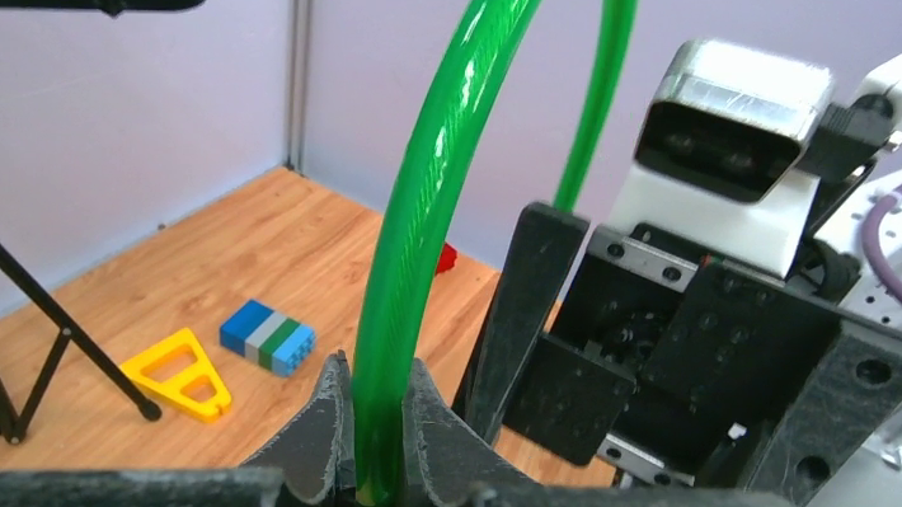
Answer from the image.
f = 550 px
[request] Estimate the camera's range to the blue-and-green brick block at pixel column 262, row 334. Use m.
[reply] The blue-and-green brick block at pixel column 262, row 334 is at a depth of 0.662 m.
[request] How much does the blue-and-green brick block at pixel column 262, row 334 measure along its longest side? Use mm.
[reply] Tip to tip, the blue-and-green brick block at pixel column 262, row 334 measures about 105 mm.
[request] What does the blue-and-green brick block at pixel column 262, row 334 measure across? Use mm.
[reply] The blue-and-green brick block at pixel column 262, row 334 has a width of 70 mm.
